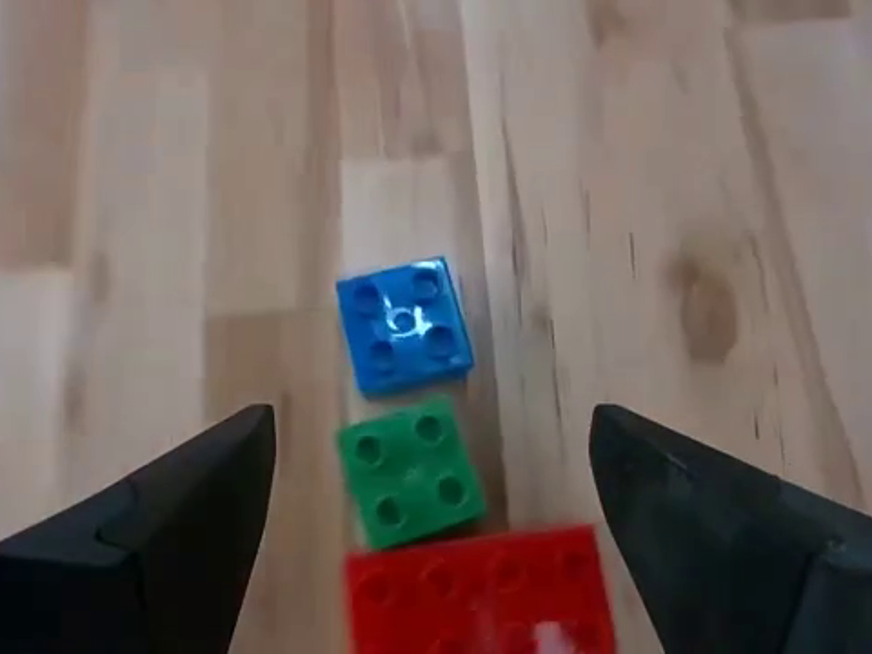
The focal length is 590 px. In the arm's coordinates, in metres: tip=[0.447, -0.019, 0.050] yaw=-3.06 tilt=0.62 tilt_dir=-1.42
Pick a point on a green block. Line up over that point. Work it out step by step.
Green block: at (411, 476)
Spot straight below the gripper: (434, 451)
Error right in the image: about -0.006 m
Error up in the image: about -0.007 m
Image right, in the arm's axes = (cos(yaw), sin(yaw)) = (cos(-3.06), sin(-3.06)) = (-0.997, -0.082)
Image up, in the arm's axes = (-sin(yaw), cos(yaw)) = (0.082, -0.997)
Move = error right * image right + error up * image up = -0.006 * (-0.997, -0.082) + (-0.007) * (0.082, -0.997) = (0.005, 0.007) m
Goal = tip + move = (0.447, -0.019) + (0.005, 0.007) = (0.452, -0.012) m
Distance to move = sqrt(0.005^2 + 0.007^2) = 0.009 m
Lined up before the move (within 0.02 m)? 0.009 < 0.02, so yes
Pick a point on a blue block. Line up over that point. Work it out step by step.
Blue block: at (406, 326)
Spot straight below the gripper: (434, 451)
Error right in the image: about -0.006 m
Error up in the image: about 0.034 m
Image right, in the arm's axes = (cos(yaw), sin(yaw)) = (cos(-3.06), sin(-3.06)) = (-0.997, -0.082)
Image up, in the arm's axes = (-sin(yaw), cos(yaw)) = (0.082, -0.997)
Move = error right * image right + error up * image up = -0.006 * (-0.997, -0.082) + 0.034 * (0.082, -0.997) = (0.009, -0.033) m
Goal = tip + move = (0.447, -0.019) + (0.009, -0.033) = (0.456, -0.052) m
Distance to move = sqrt(0.009^2 + (-0.033)^2) = 0.034 m
Lined up before the move (within 0.02 m)? 0.034 >= 0.02, so no
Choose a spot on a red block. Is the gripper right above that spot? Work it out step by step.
Red block: at (482, 585)
Spot straight below the gripper: (434, 451)
Error right in the image: about 0.010 m
Error up in the image: about -0.030 m
Image right, in the arm's axes = (cos(yaw), sin(yaw)) = (cos(-3.06), sin(-3.06)) = (-0.997, -0.082)
Image up, in the arm's axes = (-sin(yaw), cos(yaw)) = (0.082, -0.997)
Move = error right * image right + error up * image up = 0.010 * (-0.997, -0.082) + (-0.030) * (0.082, -0.997) = (-0.012, 0.029) m
Goal = tip + move = (0.447, -0.019) + (-0.012, 0.029) = (0.435, 0.010) m
Distance to move = sqrt((-0.012)^2 + 0.029^2) = 0.031 m
Lined up (within 0.02 m)? 0.031 >= 0.02, so no
